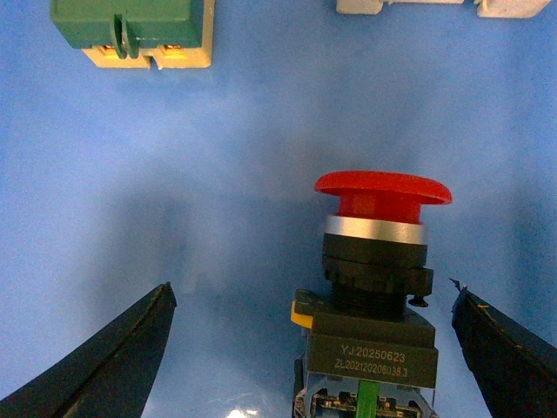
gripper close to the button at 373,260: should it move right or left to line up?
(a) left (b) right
b
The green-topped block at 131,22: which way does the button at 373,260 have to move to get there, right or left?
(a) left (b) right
a
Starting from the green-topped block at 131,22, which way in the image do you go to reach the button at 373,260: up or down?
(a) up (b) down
b
